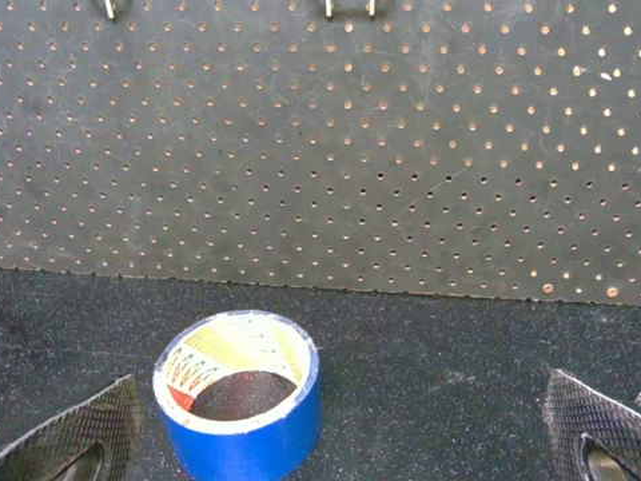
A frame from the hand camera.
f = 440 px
[request] Depth-wise, which is further back, the spot at pixel (170, 460) or the spot at pixel (351, 211)?
[reply] The spot at pixel (351, 211).
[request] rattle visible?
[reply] No.
[request] Could you estimate how far the spot at pixel (131, 227) is from the camera? (Unit: centimetres) Round it.
[reply] Somewhere near 37 cm.
[request] Give the pixel coordinates of the tape roll. If it isn't there, say can't see it.
[reply] (239, 393)
